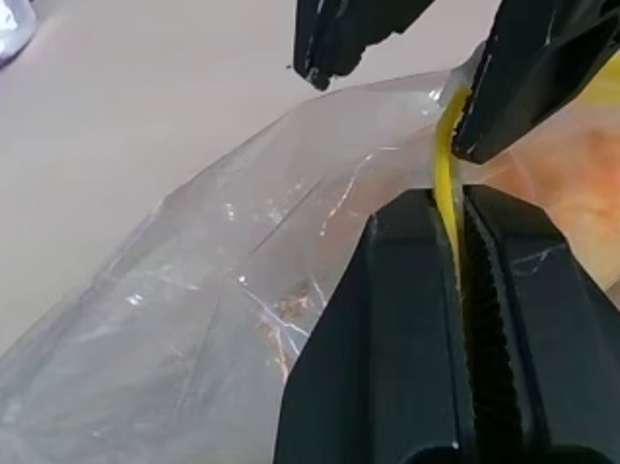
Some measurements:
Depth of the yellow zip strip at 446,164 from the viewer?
9.7 cm.

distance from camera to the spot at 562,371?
6.4 cm.

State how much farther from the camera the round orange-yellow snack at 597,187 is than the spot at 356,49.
2.5 cm.

